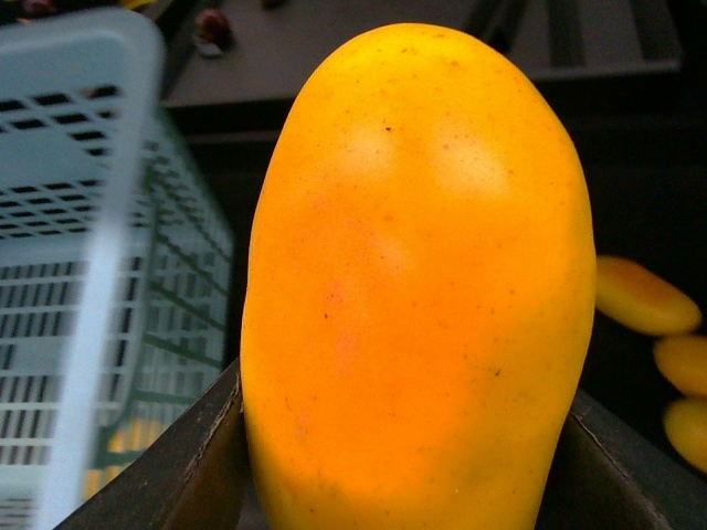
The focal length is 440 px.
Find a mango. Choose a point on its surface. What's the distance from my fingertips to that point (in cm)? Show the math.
Where the fingertips would meet: at (388, 369), depth ≈ 10.0 cm
Mango: at (418, 311), depth ≈ 6.2 cm
Forward = object depth - fingertip depth = 6.2 - 10.0 = -3.8 cm
Right of the fingertips ≈ 0.1 cm
Down from the fingertips ≈ -1.7 cm
Straight-line distance = sqrt(forward^2 + right^2 + down^2) = sqrt((-3.8)^2 + 0.1^2 + (-1.7)^2) = 4.2 cm
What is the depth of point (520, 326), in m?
0.063
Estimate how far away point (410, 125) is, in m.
0.065
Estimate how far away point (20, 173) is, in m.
0.314
